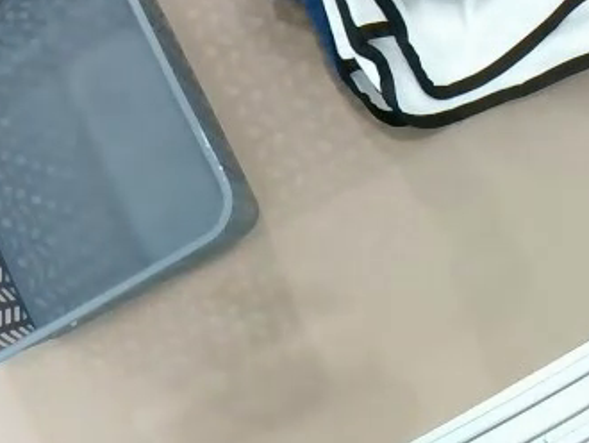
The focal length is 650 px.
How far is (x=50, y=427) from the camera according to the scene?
1.567 feet

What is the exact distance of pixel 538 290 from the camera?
429mm

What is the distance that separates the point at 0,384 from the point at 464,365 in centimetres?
36.9

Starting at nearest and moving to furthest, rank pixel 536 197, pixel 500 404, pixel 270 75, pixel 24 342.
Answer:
1. pixel 24 342
2. pixel 536 197
3. pixel 270 75
4. pixel 500 404

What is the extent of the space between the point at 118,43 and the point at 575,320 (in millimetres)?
397

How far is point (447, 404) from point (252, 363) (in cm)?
14.3

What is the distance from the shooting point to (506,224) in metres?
0.434

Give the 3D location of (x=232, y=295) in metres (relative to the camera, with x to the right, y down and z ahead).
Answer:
(-0.044, 0.053, 0.460)

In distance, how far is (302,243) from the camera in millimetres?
454

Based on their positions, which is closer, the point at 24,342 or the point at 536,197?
the point at 24,342

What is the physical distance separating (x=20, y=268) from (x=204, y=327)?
0.519 ft

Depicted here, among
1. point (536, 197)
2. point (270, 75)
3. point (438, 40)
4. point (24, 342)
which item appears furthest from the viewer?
point (270, 75)

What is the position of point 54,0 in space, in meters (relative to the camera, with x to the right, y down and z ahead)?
(-0.197, -0.182, 0.485)

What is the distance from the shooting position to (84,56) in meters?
0.478

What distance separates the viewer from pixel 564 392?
1.826ft

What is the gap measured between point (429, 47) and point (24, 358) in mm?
385

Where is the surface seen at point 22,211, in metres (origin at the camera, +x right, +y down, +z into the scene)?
(-0.216, -0.010, 0.482)

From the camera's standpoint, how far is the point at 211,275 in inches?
18.21

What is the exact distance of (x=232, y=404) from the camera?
457mm

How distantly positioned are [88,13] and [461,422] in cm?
48.5

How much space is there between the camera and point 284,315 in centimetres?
45.4

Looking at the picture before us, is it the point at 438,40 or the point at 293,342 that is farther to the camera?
the point at 293,342

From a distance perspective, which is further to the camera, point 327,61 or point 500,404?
point 500,404
